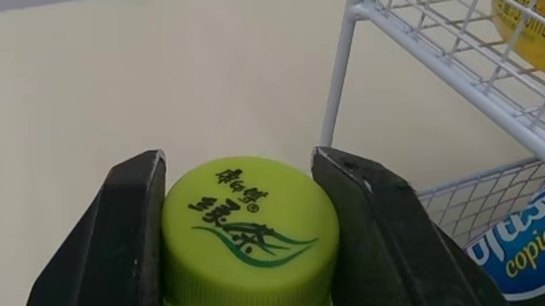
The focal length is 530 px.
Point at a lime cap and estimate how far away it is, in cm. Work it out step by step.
Position in the image: (249, 222)
Edge pixels: (164, 260), (335, 260)
Apparent size = 335 - 164 = 171 px
Physical size ≈ 2.6 cm
Distance = focal length × physical size / apparent size = 530 × 2.6 / 171 = 8.1 cm
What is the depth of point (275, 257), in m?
0.076
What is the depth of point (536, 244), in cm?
17.3
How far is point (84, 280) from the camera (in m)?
0.064
